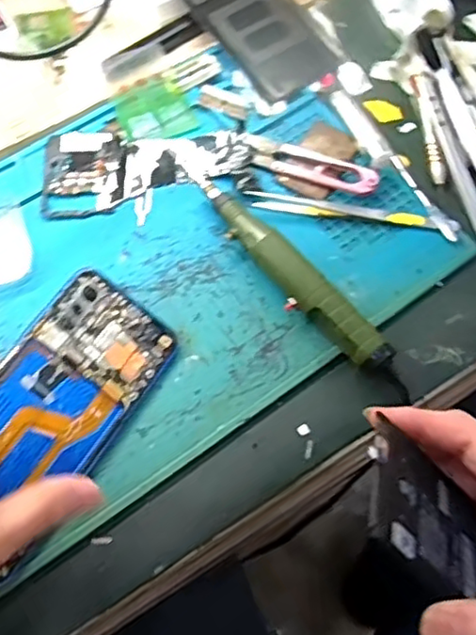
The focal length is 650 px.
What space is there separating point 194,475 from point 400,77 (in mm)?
318

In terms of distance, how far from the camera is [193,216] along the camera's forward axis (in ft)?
1.387

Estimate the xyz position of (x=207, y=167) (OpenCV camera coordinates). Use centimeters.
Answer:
(-2.1, -10.3, 43.2)

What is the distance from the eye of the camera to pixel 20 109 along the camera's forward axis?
469 mm

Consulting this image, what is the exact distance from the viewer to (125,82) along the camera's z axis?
46.5cm

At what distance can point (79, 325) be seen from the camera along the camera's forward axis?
0.365 meters

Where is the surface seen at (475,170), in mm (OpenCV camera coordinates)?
(154, -97, 426)

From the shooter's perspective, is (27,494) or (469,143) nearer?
(27,494)

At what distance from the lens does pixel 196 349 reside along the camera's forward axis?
38.8 cm

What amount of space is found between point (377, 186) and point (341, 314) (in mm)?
105

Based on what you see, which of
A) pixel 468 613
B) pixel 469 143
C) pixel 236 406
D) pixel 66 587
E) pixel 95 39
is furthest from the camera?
pixel 95 39

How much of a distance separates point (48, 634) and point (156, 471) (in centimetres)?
9.4

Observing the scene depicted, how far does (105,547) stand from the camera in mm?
347

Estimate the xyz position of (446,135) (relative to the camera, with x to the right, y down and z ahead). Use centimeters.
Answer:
(14.0, -12.4, 43.6)

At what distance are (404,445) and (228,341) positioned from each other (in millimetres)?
121

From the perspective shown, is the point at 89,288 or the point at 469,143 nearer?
the point at 89,288

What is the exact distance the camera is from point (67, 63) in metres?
0.484

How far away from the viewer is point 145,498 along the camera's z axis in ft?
1.177

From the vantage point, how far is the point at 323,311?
1.229 ft

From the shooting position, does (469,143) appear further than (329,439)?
Yes

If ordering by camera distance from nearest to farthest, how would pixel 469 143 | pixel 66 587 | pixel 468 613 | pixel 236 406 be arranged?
pixel 468 613, pixel 66 587, pixel 236 406, pixel 469 143

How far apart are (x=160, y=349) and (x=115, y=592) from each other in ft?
0.415

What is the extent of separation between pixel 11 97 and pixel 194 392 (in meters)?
0.273
